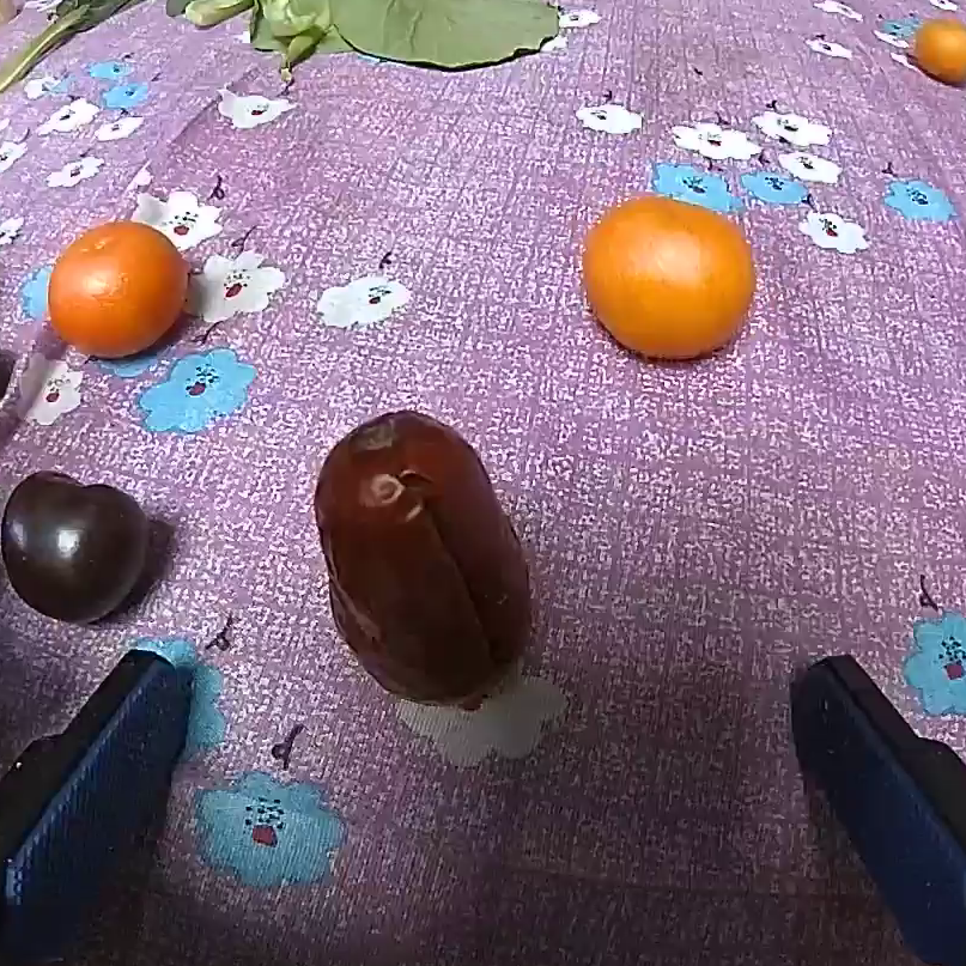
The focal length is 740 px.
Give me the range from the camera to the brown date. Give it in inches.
3.3
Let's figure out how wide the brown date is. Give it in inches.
1.0
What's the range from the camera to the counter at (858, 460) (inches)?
5.5
